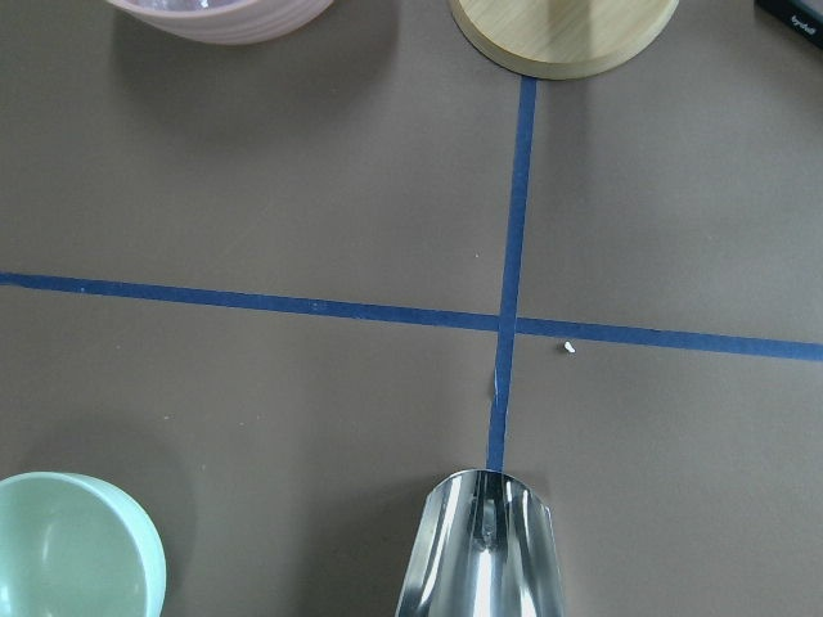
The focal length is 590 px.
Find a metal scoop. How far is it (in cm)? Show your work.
Location: (484, 558)
Edges: (416, 543), (553, 543)
Apparent size = 553 - 416 = 137 px
True size: about 7.9 cm
Depth = focal length * true size / apparent size = 590 * 7.9 / 137 = 34.0 cm
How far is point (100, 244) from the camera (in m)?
0.408
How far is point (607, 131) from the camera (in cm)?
36.9
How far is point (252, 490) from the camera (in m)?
0.380
